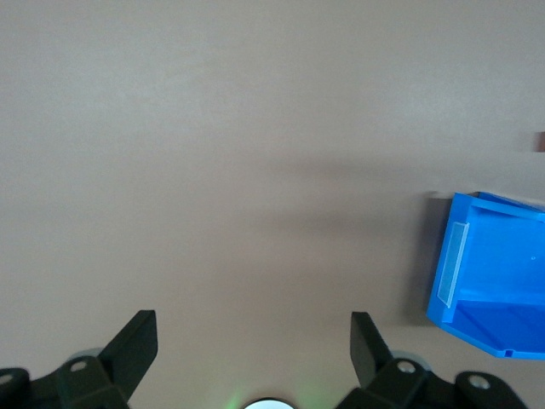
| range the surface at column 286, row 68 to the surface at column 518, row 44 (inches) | 15 |
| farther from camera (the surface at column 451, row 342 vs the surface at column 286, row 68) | surface at column 451, row 342 |
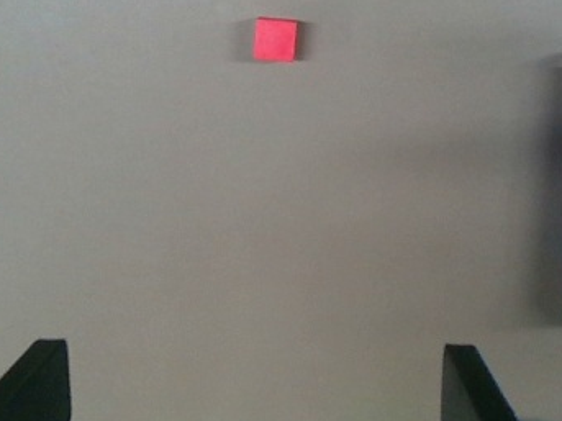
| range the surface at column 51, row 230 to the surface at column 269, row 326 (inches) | 9 |
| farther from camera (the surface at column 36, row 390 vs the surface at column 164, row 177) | surface at column 164, row 177 |
